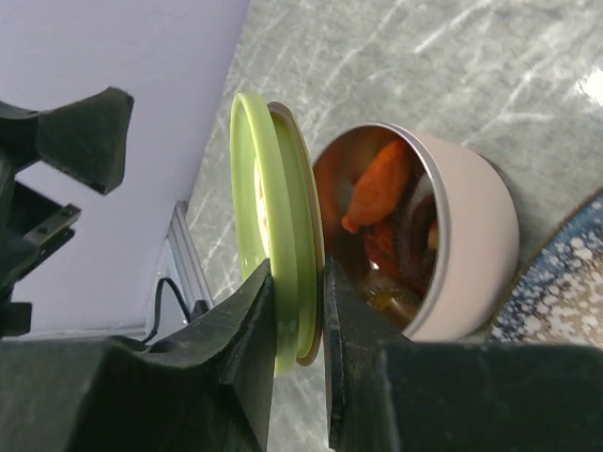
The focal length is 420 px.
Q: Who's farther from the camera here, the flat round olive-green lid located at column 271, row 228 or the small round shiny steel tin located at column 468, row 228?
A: The small round shiny steel tin.
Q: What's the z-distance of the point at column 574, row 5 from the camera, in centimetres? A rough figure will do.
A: ~19 centimetres.
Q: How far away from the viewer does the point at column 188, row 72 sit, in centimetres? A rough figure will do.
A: ~55 centimetres.
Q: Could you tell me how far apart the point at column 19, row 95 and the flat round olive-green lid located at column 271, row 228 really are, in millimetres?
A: ~523 millimetres.
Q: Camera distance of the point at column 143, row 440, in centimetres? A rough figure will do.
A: ~3 centimetres.
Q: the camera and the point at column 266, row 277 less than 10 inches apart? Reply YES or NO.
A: YES.
